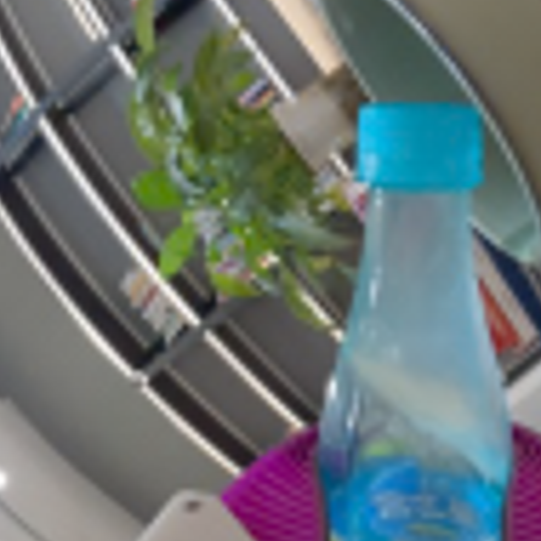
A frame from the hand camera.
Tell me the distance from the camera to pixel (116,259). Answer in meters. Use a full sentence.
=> The camera is separated from pixel (116,259) by 2.22 meters.
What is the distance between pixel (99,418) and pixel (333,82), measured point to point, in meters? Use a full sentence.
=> A string stretched from pixel (99,418) to pixel (333,82) would measure 2.40 meters.
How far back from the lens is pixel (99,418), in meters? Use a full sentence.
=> The camera depth at pixel (99,418) is 2.52 meters.
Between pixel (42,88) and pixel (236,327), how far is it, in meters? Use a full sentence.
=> The distance from pixel (236,327) to pixel (42,88) is 1.38 meters.
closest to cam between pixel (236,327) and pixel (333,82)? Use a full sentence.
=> Between pixel (236,327) and pixel (333,82), the one that comes first in depth is pixel (333,82).
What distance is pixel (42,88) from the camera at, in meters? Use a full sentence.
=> The camera depth at pixel (42,88) is 1.90 meters.
